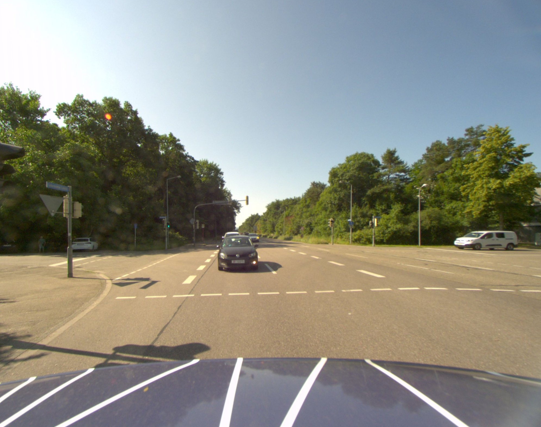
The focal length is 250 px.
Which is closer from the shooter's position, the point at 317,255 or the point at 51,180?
the point at 317,255

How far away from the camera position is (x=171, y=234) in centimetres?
3424

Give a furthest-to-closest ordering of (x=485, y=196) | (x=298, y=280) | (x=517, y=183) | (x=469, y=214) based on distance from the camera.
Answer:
(x=469, y=214)
(x=485, y=196)
(x=517, y=183)
(x=298, y=280)

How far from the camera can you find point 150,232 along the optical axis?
33.3 m

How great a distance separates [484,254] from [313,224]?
36.5m

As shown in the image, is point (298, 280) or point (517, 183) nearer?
point (298, 280)

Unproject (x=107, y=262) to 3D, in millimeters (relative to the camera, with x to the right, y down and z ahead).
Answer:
(-9776, 2920, 13516)

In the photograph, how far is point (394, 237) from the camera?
35111 mm

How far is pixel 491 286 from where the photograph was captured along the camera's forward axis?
8.12m

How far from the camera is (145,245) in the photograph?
26.8 metres

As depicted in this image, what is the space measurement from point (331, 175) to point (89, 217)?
37.7m

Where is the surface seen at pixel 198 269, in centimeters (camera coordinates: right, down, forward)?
(-344, 263, 1104)

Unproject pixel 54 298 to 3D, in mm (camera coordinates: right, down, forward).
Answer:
(-6026, 2362, 6039)

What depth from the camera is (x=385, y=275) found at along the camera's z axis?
9.47m

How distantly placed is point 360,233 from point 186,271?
29.6 m

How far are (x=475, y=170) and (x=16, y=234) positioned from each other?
4871 cm

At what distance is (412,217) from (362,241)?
7.74 m

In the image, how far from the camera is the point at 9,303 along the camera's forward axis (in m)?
5.48

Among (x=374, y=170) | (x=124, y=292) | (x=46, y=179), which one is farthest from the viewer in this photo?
(x=374, y=170)

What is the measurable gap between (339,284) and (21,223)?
28363 mm

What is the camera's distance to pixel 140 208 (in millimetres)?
37915

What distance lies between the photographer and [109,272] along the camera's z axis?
412 inches

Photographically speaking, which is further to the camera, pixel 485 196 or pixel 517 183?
pixel 485 196
